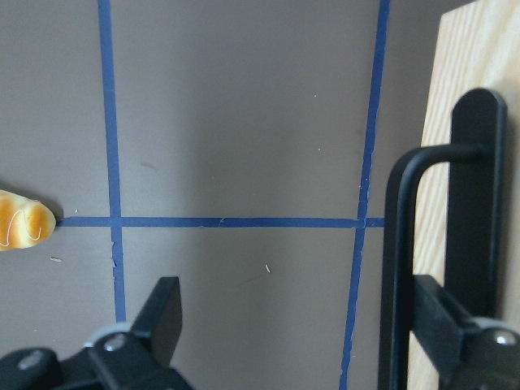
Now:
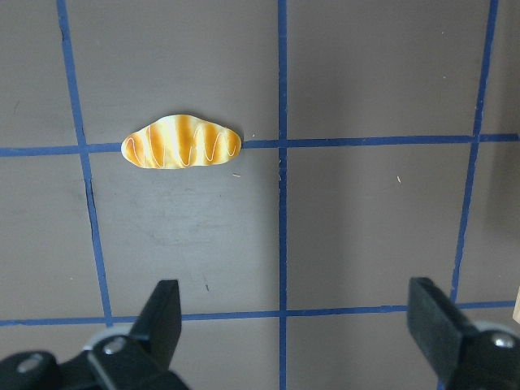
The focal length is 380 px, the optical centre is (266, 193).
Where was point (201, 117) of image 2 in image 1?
[3, 185]
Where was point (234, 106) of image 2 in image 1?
[48, 173]
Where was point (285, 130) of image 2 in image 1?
[118, 206]
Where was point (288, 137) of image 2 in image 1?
[123, 214]
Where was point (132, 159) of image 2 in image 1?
out of view
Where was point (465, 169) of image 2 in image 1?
[349, 258]
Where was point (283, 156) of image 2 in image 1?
[117, 237]
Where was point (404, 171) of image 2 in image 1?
[273, 259]
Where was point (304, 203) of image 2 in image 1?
[147, 295]
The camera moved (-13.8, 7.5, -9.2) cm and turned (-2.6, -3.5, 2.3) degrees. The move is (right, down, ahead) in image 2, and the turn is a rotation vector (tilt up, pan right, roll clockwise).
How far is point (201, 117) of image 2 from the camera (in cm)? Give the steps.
Match in image 1: (3, 185)
Lens distortion: small
Without the rotation = (3, 185) rotated by (2.6, 3.5, -2.3) degrees = (35, 178)
Shift in x = 35 - 201 = -166 px
Pixels from centre = 35 - 266 = -231 px
Depth = (focal length * move right - pixels from centre * move ahead) / shift = (380 * (-13.8) - (-231) * (-9.2)) / (-166) = (-5244 - 2125.2) / (-166) = -7369.2 / (-166) = 44.4 cm
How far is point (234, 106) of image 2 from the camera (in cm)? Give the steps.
Match in image 1: (48, 173)
Lens distortion: small
Without the rotation = (48, 173) rotated by (2.6, 3.5, -2.3) degrees = (76, 165)
Shift in x = 76 - 234 = -158 px
Pixels from centre = 76 - 266 = -190 px
Depth = (focal length * move right - pixels from centre * move ahead) / shift = (380 * (-13.8) - (-190) * (-9.2)) / (-158) = (-5244 - 1748) / (-158) = -6992 / (-158) = 44.3 cm
